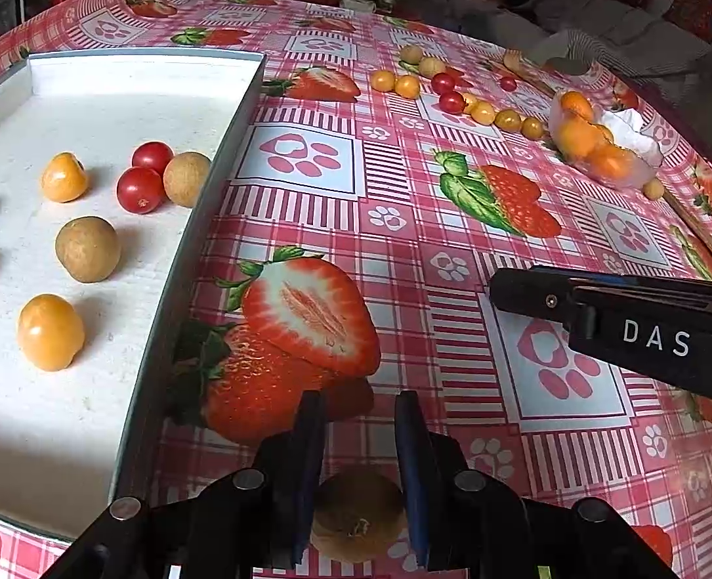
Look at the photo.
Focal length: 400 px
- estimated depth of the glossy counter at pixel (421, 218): 20.8 cm
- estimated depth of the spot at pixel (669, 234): 29.1 cm
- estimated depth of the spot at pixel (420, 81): 36.3 cm
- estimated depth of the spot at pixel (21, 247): 13.4 cm
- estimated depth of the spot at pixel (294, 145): 22.8 cm
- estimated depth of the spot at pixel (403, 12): 161.2 cm
